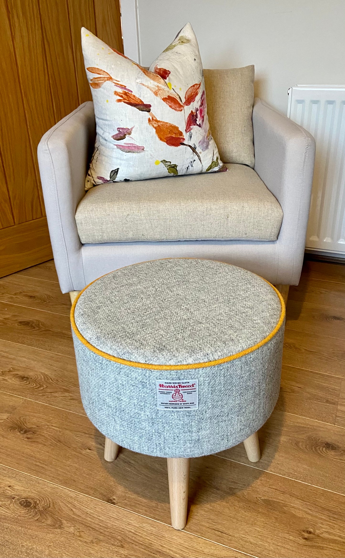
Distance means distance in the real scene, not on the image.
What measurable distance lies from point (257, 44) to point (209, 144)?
0.65m

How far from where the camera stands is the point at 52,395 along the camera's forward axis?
127 centimetres

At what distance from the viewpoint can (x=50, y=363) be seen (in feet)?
4.60

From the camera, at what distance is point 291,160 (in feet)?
4.17

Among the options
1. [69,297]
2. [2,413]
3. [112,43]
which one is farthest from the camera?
[112,43]

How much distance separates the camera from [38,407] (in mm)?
1228

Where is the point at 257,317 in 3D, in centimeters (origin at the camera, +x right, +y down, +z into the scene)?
(16, 7, 84)

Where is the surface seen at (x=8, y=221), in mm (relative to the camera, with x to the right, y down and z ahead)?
(-705, -246, 1947)

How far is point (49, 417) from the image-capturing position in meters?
1.20

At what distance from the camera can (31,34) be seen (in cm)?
185

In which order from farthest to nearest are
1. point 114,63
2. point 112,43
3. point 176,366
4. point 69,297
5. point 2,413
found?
1. point 112,43
2. point 69,297
3. point 114,63
4. point 2,413
5. point 176,366

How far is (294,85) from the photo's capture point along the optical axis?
1.87 meters

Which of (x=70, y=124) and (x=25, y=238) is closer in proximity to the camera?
(x=70, y=124)

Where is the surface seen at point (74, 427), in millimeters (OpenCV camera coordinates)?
(-252, 381, 1162)

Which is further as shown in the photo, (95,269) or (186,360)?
(95,269)

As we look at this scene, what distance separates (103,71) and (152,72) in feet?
0.55

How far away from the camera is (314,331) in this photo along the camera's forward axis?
4.97 ft

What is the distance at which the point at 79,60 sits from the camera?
6.76ft

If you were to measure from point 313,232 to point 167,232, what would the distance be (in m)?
0.85

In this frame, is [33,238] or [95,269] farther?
[33,238]

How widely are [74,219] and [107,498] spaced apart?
2.49 feet

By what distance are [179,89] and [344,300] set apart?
959 mm

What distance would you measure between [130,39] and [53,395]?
1.76 meters
